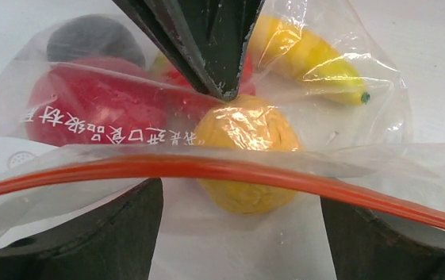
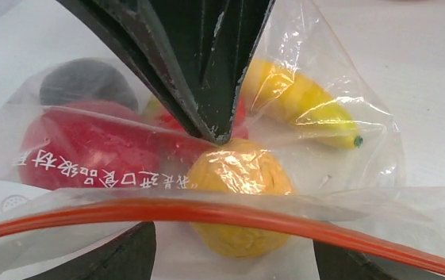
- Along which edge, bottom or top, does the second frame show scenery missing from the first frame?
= top
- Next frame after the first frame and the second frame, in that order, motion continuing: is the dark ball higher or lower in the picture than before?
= lower
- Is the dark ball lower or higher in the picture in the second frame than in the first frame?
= lower
